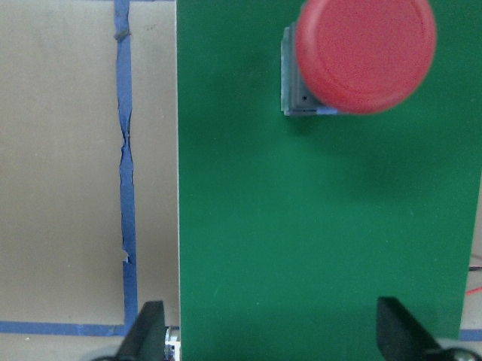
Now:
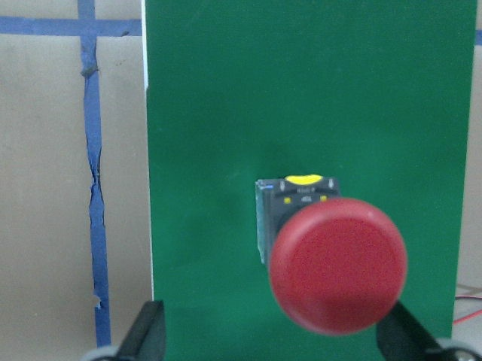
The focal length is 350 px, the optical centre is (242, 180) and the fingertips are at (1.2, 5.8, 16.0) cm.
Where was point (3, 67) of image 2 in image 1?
[41, 30]
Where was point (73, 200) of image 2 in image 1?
[104, 160]
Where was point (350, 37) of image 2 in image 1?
out of view
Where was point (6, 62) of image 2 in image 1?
[44, 25]
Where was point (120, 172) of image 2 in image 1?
[148, 134]
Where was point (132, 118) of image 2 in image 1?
[161, 81]
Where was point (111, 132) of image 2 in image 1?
[142, 95]
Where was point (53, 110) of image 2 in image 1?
[88, 73]
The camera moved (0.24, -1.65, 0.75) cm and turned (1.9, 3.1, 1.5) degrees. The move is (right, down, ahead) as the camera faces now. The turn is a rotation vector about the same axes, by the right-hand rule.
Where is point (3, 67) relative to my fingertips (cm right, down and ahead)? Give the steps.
Match in image 1: (41, 30)
Lens distortion: small
Without the rotation = (41, 30) rotated by (-1.9, -3.1, -1.5) degrees = (14, 44)
Shift in y = 44 - 67 = -23 px
Pixels from centre = 44 - 180 = -136 px
Depth = (focal length * move down - pixels from centre * move ahead) / shift = (350 * (-1.65) - (-136) * 0.75) / (-23) = (-577.5 - (-102)) / (-23) = -475.5 / (-23) = 20.7 cm
Right of the camera = (x - centre x) * depth / focal length = (3 - 242) * 20.7 / 350 = -14.1 cm
Down from the camera = (y - centre y) * depth / focal length = (67 - 180) * 20.7 / 350 = -6.7 cm
Offset = (right, down, depth) - fingertips = (-14.1, -6.7, 20.7) - (1.2, 5.8, 16.0) = (-15.3, -12.5, 4.7) cm
Would the fingertips close on that exact spot? no
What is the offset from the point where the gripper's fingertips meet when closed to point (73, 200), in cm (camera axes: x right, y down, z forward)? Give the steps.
Match in image 1: (104, 160)
Lens distortion: small
Without the rotation = (104, 160) rotated by (-1.9, -3.1, -1.5) degrees = (81, 175)
Shift in y = 175 - 200 = -25 px
Pixels from centre = 175 - 180 = -5 px
Depth = (focal length * move down - pixels from centre * move ahead) / shift = (350 * (-1.65) - (-5) * 0.75) / (-25) = (-577.5 - (-3.75)) / (-25) = -573.75 / (-25) = 22.9 cm
Right of the camera = (x - centre x) * depth / focal length = (73 - 242) * 22.9 / 350 = -11.1 cm
Down from the camera = (y - centre y) * depth / focal length = (200 - 180) * 22.9 / 350 = 1.3 cm
Offset = (right, down, depth) - fingertips = (-11.1, 1.3, 22.9) - (1.2, 5.8, 16.0) = (-12.3, -4.5, 6.9) cm
Would the fingertips close on that exact spot? no
